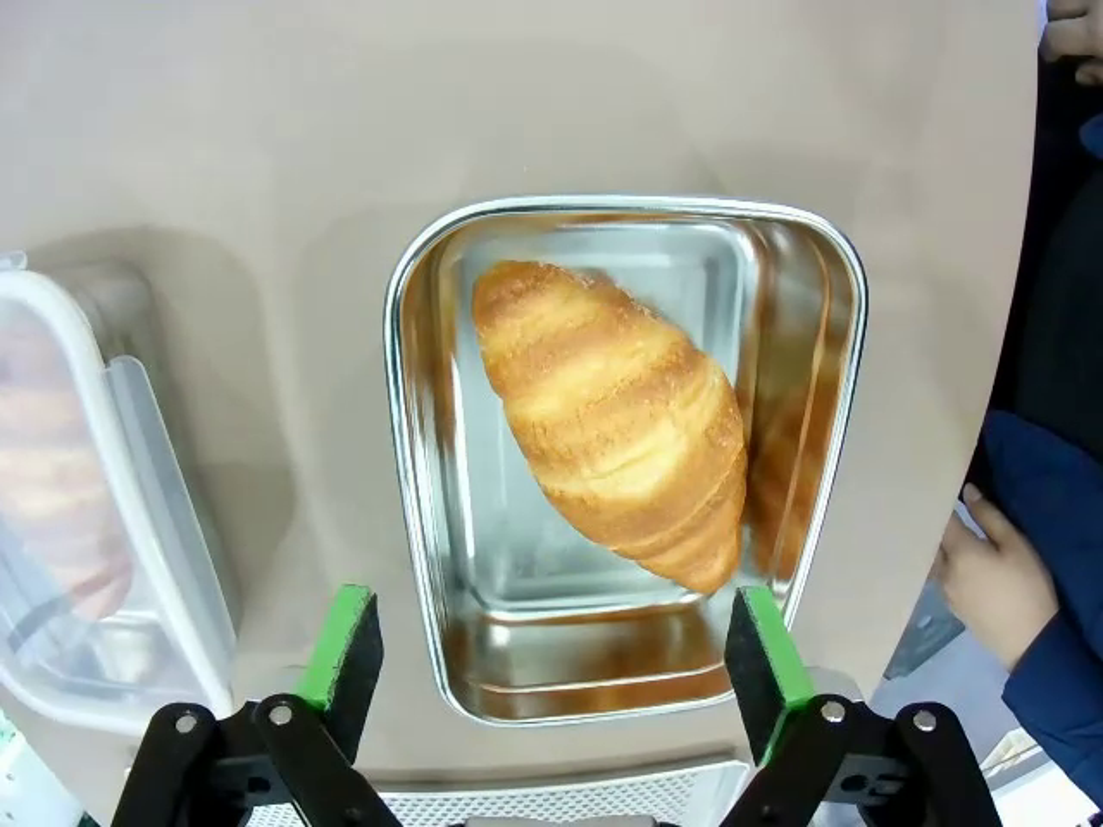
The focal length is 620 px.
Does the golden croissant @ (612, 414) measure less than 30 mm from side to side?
No.
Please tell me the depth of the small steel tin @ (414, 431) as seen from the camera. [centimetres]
16.6 cm.
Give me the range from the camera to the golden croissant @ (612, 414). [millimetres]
173 mm.
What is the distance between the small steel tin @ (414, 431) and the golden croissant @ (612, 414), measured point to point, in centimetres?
5.5 cm.
